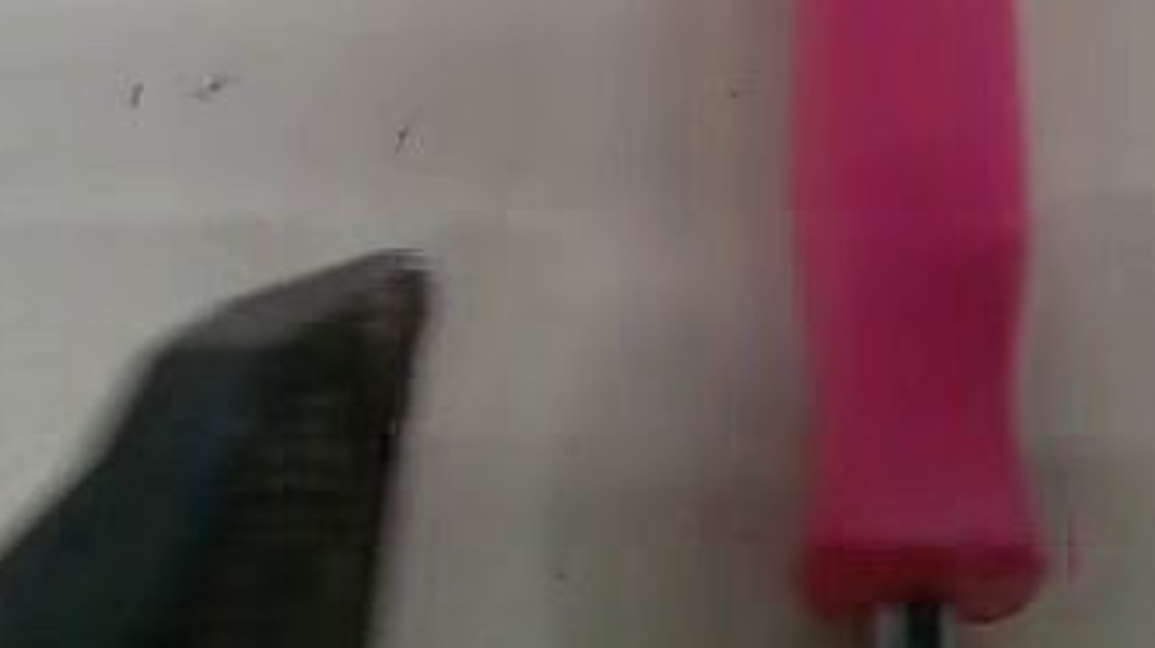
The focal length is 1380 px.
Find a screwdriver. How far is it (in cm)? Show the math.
Pixel: (922, 541)
Edges: (809, 357), (1012, 353)
Size in the image = sqrt((1012 - 809)^2 + (357 - 353)^2) = 203 px
Physical size ≈ 1.4 cm
Depth = focal length * physical size / size in the image = 1380 * 1.4 / 203 = 9.5 cm
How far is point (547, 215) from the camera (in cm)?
11.5
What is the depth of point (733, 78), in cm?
12.5
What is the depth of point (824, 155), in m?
0.103
